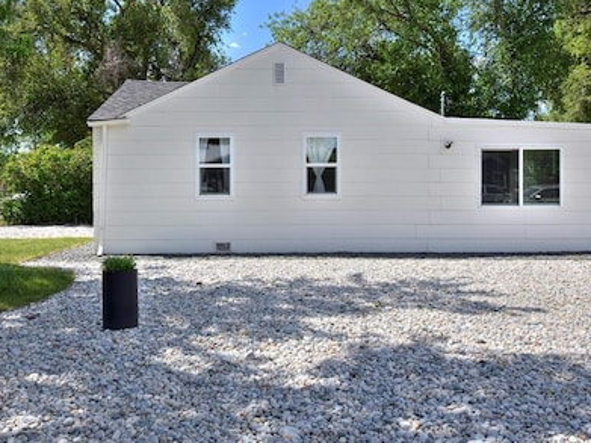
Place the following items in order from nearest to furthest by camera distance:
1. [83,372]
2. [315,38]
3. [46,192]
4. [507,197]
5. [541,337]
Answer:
[83,372] < [541,337] < [507,197] < [46,192] < [315,38]

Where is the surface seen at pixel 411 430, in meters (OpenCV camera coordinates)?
(0.69, 1.24, 3.50)

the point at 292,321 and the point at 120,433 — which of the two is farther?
the point at 292,321

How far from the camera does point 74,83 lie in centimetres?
2520

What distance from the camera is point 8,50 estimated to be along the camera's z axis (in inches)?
368

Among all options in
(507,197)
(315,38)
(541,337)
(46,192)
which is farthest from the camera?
(315,38)

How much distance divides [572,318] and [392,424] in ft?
11.8

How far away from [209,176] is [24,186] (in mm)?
9527

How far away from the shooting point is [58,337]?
5469mm

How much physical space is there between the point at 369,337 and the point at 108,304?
8.51ft

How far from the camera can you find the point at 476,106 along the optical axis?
2013cm

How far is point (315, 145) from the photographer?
11640mm

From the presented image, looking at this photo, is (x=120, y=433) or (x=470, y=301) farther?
(x=470, y=301)

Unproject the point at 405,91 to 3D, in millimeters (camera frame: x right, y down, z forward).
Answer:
(4010, -4742, 20612)

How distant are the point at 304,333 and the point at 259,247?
6146mm

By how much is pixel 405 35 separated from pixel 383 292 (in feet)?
50.4

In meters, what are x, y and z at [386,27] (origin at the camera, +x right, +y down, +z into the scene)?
(3.45, -7.37, 21.41)

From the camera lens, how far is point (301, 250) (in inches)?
463

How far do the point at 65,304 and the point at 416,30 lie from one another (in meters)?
17.5

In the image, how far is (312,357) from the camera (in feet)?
16.0

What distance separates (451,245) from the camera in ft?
39.0

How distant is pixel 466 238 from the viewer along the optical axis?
11.9 metres

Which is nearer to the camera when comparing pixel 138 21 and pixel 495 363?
pixel 495 363
